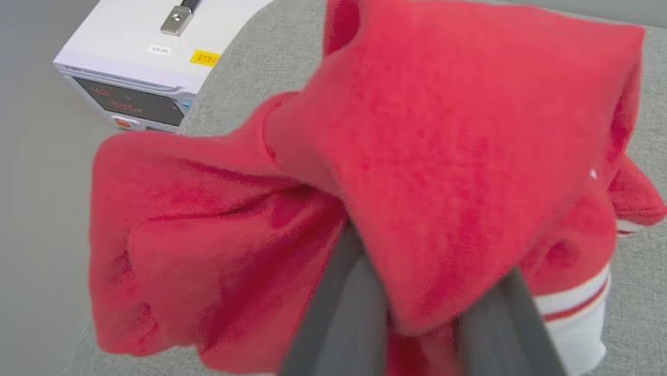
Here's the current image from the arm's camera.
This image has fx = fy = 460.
Of pixel x=141, y=22 and pixel x=44, y=63, the lower depth value goes to pixel x=141, y=22.
The camera sees pixel x=149, y=16 at a depth of 0.637 metres.
The distance from the camera to pixel x=28, y=366 comes out to 0.671 metres.
